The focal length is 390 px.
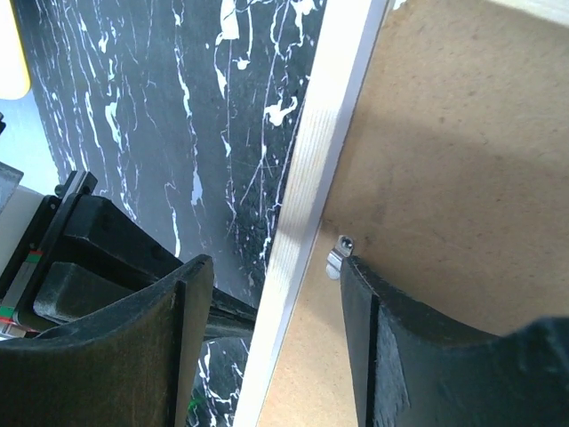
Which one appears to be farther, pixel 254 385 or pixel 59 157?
pixel 59 157

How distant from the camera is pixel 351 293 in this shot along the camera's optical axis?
0.119m

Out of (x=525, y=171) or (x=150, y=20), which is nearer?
(x=525, y=171)

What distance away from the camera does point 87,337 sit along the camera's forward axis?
6.9 centimetres

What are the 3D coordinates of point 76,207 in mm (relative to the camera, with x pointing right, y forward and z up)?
(-93, 175, 3)

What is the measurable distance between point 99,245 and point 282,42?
117 mm

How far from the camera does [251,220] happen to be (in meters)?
0.215

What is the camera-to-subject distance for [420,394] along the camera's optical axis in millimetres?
58

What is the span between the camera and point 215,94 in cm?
20.1

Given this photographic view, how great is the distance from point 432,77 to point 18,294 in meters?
0.172

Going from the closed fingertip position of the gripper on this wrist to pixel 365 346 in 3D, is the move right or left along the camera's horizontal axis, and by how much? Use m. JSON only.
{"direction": "right", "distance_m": 0.024}

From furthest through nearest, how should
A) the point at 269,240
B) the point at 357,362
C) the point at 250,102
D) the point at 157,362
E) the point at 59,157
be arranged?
the point at 59,157, the point at 269,240, the point at 250,102, the point at 357,362, the point at 157,362

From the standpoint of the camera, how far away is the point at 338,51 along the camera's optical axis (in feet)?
0.415

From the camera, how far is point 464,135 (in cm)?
11.1

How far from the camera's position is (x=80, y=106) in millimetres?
371

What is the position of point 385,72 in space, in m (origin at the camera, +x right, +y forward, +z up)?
(0.032, 0.122, 0.045)

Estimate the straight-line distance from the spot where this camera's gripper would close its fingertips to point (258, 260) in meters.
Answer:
0.075

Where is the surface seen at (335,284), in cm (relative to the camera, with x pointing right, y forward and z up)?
(2.3, 17.0, -3.1)

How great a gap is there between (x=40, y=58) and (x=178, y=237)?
0.942ft

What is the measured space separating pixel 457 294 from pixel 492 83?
6.8 cm

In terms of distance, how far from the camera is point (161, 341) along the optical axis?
0.089 metres

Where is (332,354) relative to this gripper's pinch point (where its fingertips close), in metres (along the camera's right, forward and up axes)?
(0.027, 0.034, -0.048)

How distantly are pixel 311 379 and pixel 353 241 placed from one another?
9.0 cm

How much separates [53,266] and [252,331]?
11.1cm

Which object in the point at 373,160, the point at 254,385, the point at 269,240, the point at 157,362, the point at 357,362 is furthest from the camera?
the point at 254,385

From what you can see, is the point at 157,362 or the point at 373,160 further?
the point at 373,160

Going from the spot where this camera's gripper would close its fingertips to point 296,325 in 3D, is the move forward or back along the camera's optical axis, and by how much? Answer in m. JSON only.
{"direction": "forward", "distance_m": 0.047}
